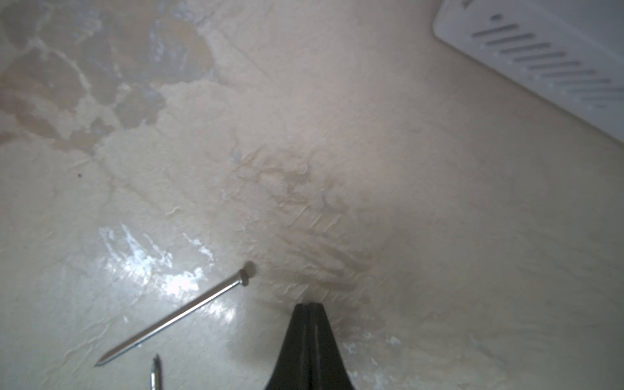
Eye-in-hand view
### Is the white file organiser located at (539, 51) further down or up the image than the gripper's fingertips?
up

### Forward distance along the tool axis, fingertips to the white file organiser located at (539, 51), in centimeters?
approximately 3.0 cm

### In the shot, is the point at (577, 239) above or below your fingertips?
above

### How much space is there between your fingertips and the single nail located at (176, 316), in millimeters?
approximately 60 mm

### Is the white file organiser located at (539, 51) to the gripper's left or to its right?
right

